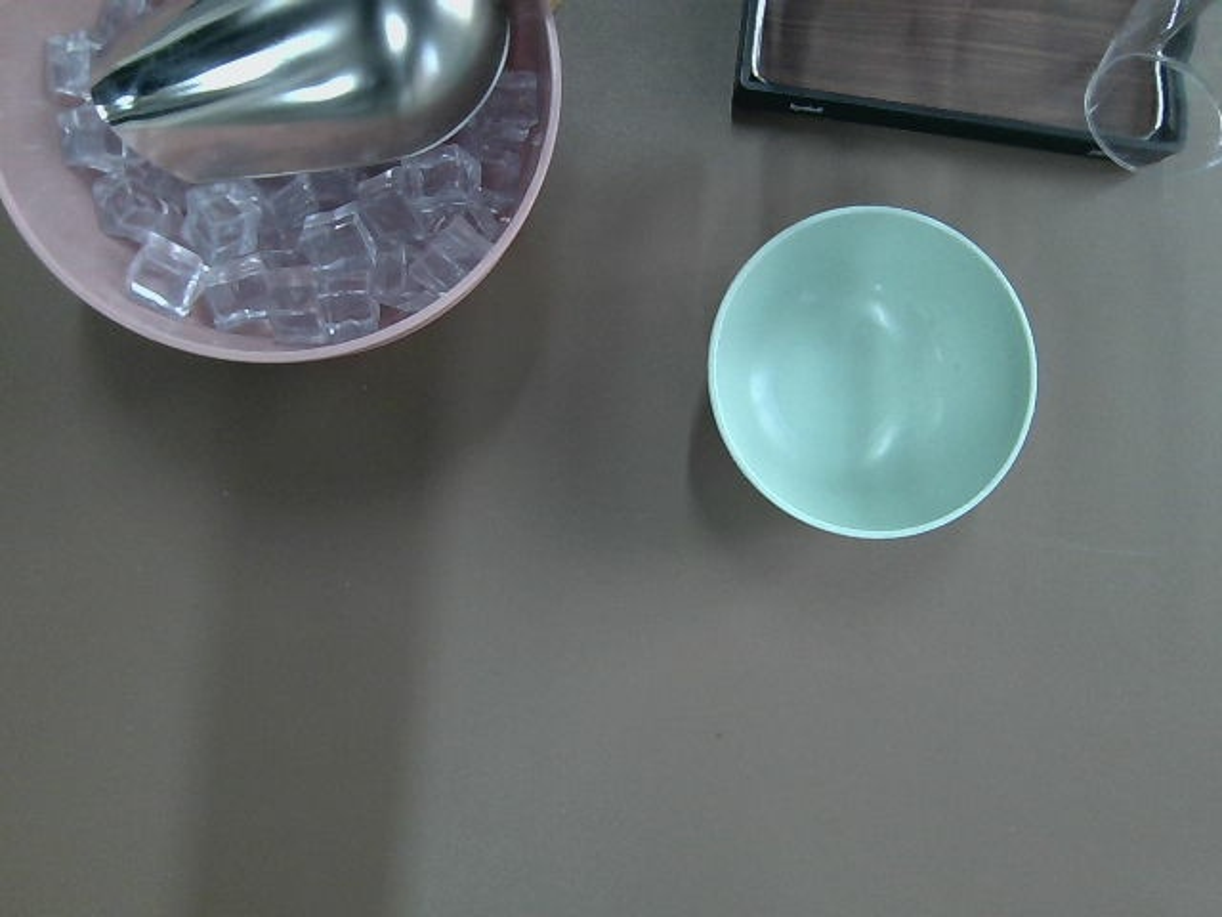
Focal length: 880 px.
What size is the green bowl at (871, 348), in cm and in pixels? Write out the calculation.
Actual span ≈ 13.4 cm
Edge pixels: (872, 207), (872, 537)
Span in the image = 537 - 207 = 330 px
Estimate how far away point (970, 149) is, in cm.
42.2
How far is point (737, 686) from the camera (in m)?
0.397
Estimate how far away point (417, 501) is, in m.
0.393
